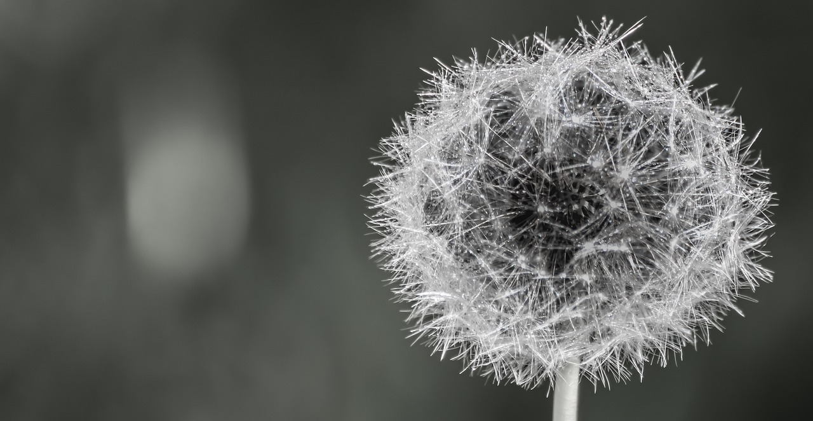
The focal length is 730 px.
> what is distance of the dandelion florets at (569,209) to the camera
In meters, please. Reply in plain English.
Along the camera's viewing axis, the dandelion florets at (569,209) is 0.076 meters out.
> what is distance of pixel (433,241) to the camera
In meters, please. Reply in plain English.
Along the camera's viewing axis, pixel (433,241) is 0.083 meters out.
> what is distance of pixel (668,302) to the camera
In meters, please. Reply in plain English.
Along the camera's viewing axis, pixel (668,302) is 0.081 meters out.
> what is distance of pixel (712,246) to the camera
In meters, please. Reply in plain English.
Along the camera's viewing axis, pixel (712,246) is 0.083 meters out.
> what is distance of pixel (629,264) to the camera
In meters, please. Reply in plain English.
Along the camera's viewing axis, pixel (629,264) is 0.079 meters out.
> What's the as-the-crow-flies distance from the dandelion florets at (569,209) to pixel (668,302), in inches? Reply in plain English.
The straight-line distance between the dandelion florets at (569,209) and pixel (668,302) is 0.7 inches.
